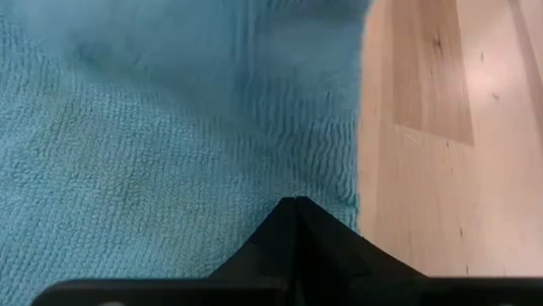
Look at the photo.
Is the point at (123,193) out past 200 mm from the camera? nope
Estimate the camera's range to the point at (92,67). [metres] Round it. 0.12 m
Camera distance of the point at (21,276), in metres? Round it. 0.09 m
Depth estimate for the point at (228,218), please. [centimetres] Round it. 11 cm
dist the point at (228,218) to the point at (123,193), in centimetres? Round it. 4 cm
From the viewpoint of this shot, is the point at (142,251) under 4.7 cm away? nope
